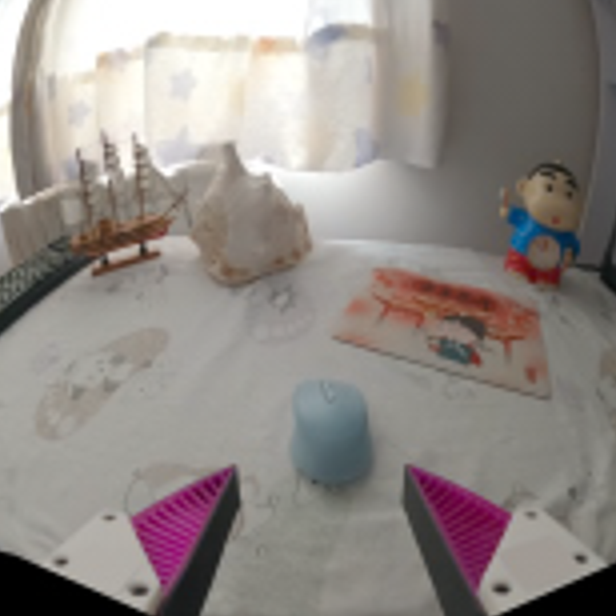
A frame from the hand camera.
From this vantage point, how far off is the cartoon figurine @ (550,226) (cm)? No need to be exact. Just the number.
45

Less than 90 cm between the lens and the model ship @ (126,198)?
Yes

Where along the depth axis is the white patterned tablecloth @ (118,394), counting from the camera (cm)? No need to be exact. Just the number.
31

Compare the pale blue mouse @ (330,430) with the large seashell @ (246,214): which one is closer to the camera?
pale blue mouse

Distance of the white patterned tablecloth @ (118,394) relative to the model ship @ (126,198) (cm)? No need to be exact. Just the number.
34

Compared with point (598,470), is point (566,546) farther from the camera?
No

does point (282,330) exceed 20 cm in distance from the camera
Yes

